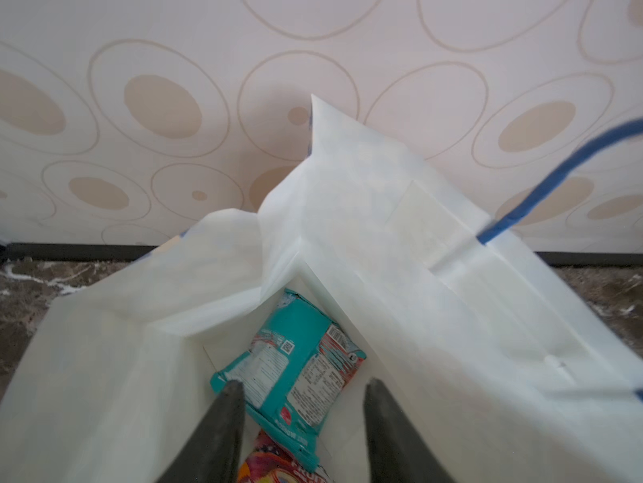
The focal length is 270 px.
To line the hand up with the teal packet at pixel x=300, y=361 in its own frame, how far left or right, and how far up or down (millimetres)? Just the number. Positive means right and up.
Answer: -4, -142
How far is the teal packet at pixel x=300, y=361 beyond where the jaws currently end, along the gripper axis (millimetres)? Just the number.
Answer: 135
